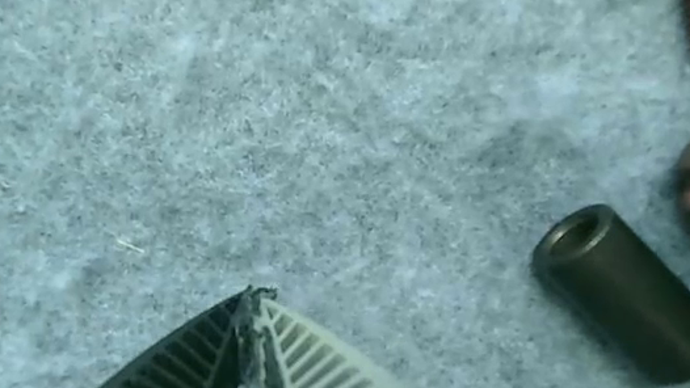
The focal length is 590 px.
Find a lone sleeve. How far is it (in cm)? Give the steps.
Location: (621, 292)
Opposite edges: (595, 331), (663, 263)
Size in the image = √((663 − 595)² + (331 − 263)²) = 96 px
Physical size ≈ 1.8 cm
Depth = focal length × physical size / size in the image = 590 × 1.8 / 96 = 11.1 cm
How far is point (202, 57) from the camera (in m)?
0.12
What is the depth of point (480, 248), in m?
0.12
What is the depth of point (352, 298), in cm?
13.0
